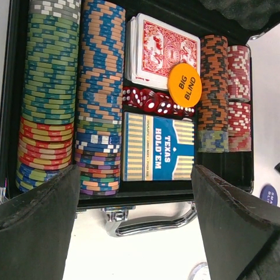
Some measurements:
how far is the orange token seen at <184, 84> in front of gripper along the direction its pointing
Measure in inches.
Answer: 5.5 inches more.
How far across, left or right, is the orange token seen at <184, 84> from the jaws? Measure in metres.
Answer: Roughly 0.053 metres right for the orange token seen at <184, 84>.
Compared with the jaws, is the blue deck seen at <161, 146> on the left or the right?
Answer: Right for the blue deck seen at <161, 146>.
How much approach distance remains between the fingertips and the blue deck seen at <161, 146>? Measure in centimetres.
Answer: Close to 7.8 centimetres.
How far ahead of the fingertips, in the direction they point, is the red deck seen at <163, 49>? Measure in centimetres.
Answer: Approximately 16.1 centimetres.
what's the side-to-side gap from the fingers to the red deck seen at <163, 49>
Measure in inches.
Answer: Around 1.2 inches right.
